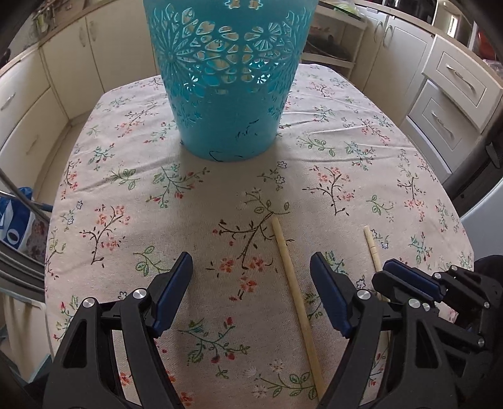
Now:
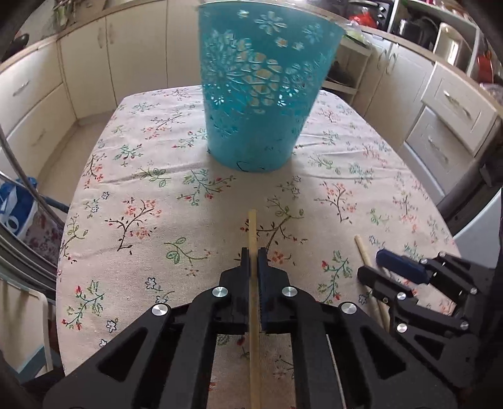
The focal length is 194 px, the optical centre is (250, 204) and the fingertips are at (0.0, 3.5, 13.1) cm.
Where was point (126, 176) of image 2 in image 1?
[98, 181]
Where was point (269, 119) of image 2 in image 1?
[236, 99]
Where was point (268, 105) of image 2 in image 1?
[231, 83]
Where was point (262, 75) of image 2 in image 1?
[215, 48]
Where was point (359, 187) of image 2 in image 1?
[358, 170]
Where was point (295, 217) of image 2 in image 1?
[278, 213]
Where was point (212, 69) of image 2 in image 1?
[161, 52]
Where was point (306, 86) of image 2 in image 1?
[278, 53]
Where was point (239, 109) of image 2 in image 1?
[198, 92]
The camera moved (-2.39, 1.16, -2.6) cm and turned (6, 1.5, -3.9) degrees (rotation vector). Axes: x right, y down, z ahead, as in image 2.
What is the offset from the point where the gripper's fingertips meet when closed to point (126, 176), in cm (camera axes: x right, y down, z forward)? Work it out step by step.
Same point in image 1: (98, 181)
Lens distortion: too large to triangulate
Depth ~ 17.4 cm
Right of the camera ~ -13.1 cm
Down from the camera ~ -3.0 cm
Offset = (right, down, depth) - fingertips = (-13.1, -3.0, 17.4) - (0.0, 3.5, 13.1) = (-13.1, -6.5, 4.3) cm
If I closed now, would that point be between the fingertips? no
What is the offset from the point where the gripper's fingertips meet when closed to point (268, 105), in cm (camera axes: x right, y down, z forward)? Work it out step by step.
Same point in image 1: (231, 83)
Lens distortion: too large to triangulate
Depth ~ 13.5 cm
Right of the camera ~ 1.4 cm
Down from the camera ~ -7.6 cm
Offset = (right, down, depth) - fingertips = (1.4, -7.6, 13.5) - (0.0, 3.5, 13.1) = (1.4, -11.1, 0.4) cm
If I closed now, would that point be between the fingertips? no
